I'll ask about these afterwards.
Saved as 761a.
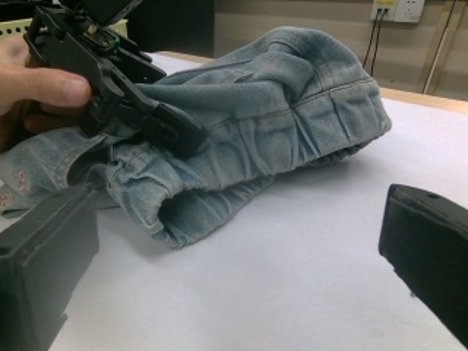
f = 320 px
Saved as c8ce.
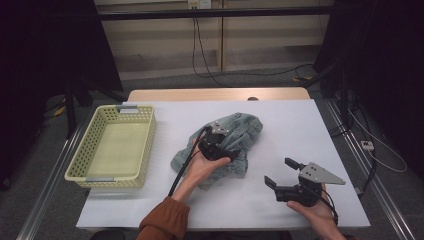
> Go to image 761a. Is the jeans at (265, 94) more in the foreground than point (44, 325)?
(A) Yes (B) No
B
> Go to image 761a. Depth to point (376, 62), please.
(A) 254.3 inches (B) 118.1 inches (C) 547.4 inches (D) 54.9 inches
D
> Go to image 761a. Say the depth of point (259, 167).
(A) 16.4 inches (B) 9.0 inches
B
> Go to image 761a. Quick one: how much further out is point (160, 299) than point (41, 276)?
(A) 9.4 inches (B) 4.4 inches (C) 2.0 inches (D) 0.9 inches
B
